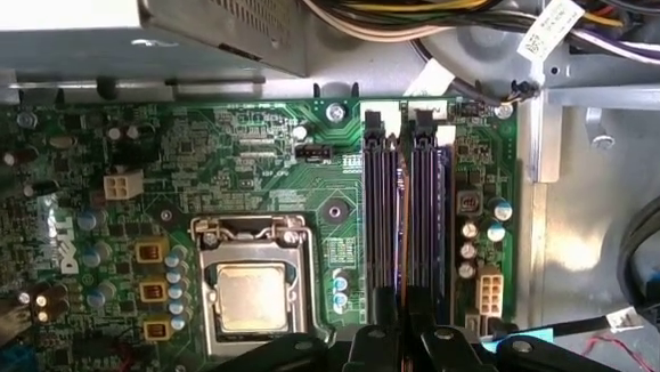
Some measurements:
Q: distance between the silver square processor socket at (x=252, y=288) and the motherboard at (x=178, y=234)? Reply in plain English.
About 41 millimetres, straight-line.
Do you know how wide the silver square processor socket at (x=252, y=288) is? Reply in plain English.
Roughly 31 millimetres.
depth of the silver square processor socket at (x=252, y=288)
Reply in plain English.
Approximately 200 millimetres.
